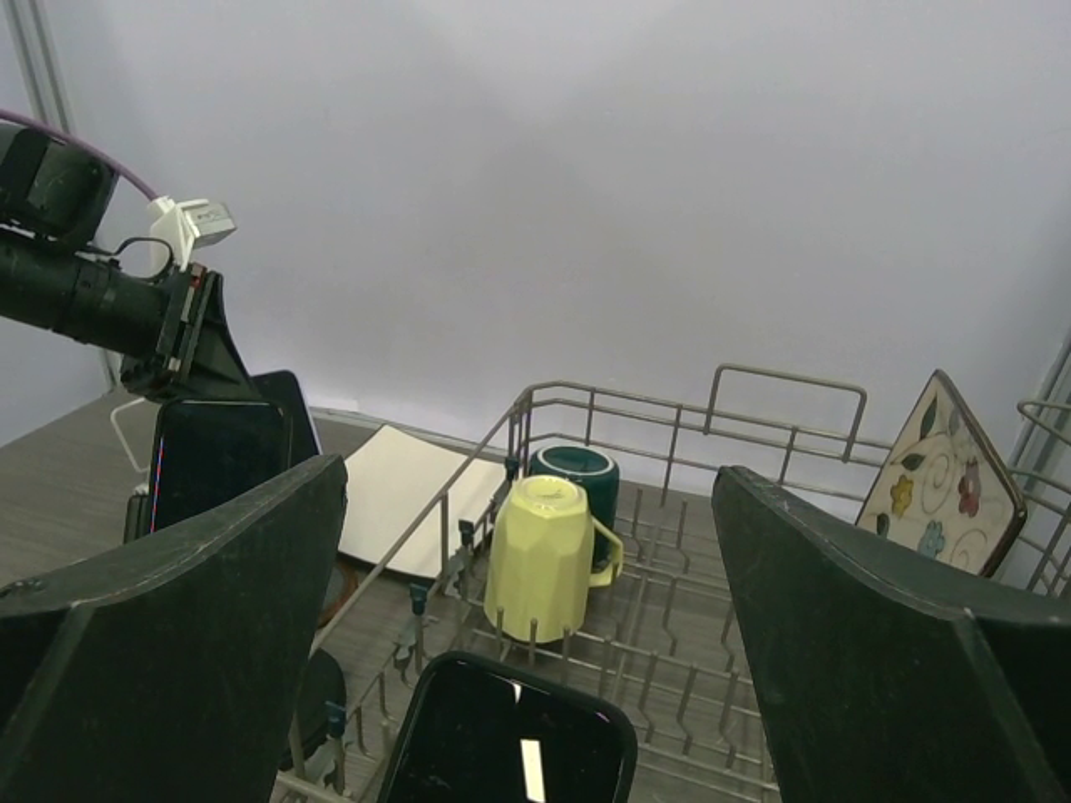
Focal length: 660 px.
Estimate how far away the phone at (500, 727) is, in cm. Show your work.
Actual span ≈ 7.5 cm
Edge pixels: (402, 727), (631, 727)
Span in the image = 631 - 402 = 229 px
Distance from the camera = focal length · actual span / span in the image = 660 · 7.5 / 229 = 21.6 cm
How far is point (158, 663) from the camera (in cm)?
7.8
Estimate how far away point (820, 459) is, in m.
0.757
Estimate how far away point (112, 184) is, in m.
0.440
